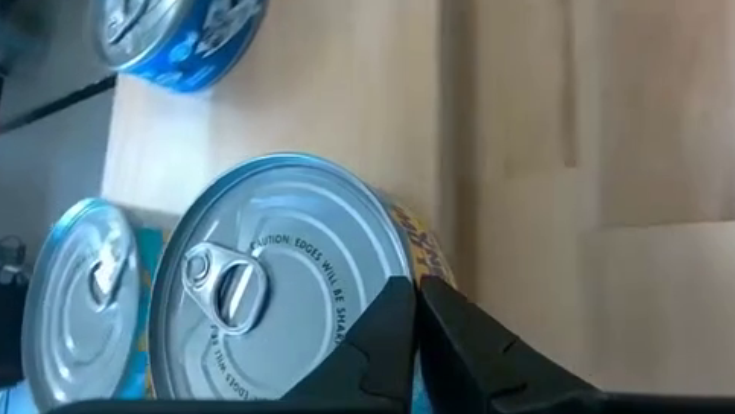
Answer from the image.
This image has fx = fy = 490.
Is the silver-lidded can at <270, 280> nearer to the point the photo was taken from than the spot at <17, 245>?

Yes.

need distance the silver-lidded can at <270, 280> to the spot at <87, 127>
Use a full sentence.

Between the silver-lidded can at <270, 280> and the spot at <87, 127>, the distance is 2583 mm.

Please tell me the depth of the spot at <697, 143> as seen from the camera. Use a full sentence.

The depth at the spot at <697, 143> is 144 mm.

